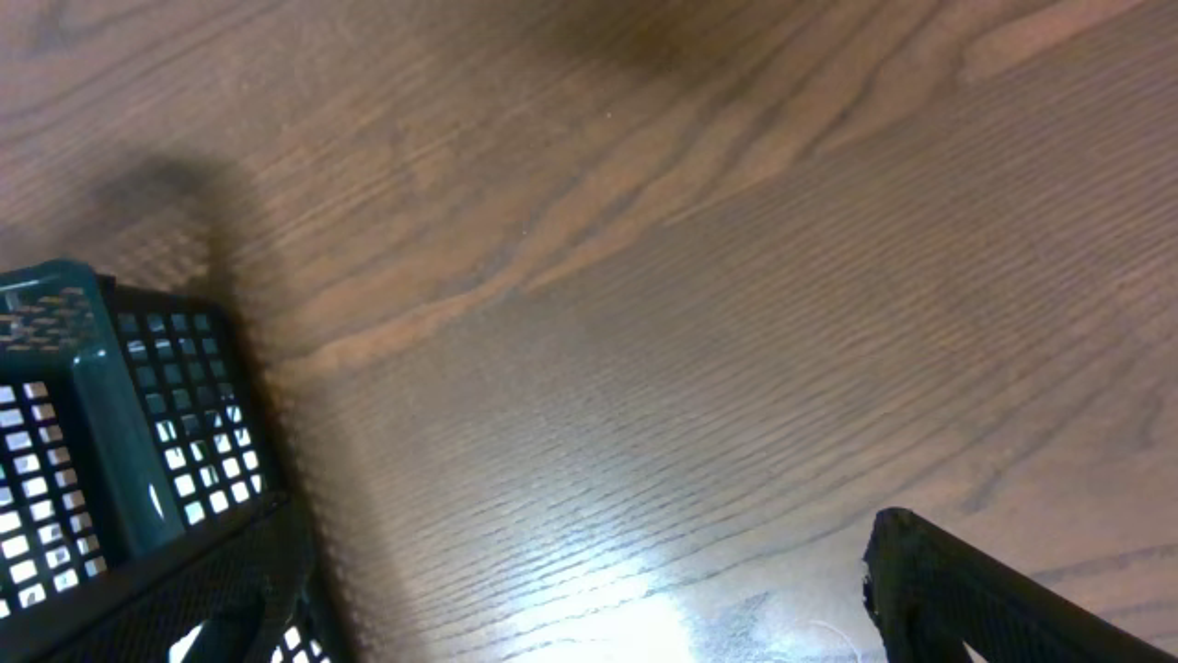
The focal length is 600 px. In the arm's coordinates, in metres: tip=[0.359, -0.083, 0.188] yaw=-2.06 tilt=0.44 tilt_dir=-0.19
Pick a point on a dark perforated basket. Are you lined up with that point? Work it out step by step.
Dark perforated basket: at (137, 343)
Spot straight below the gripper: (639, 396)
Offset right in the image ≈ -0.213 m
Offset up in the image ≈ 0.025 m
Image right, in the arm's axes = (cos(yaw), sin(yaw)) = (cos(-2.06), sin(-2.06)) = (-0.470, -0.883)
Image up, in the arm's axes = (-sin(yaw), cos(yaw)) = (0.883, -0.470)
Move = offset right * image right + offset up * image up = -0.213 * (-0.470, -0.883) + 0.025 * (0.883, -0.470) = (0.122, 0.176) m
Target = tip + move = (0.359, -0.083) + (0.122, 0.176) = (0.481, 0.093) m
Length of the move = sqrt(0.122^2 + 0.176^2) = 0.214 m
Lined up (within 0.02 m)? 0.214 >= 0.02, so no
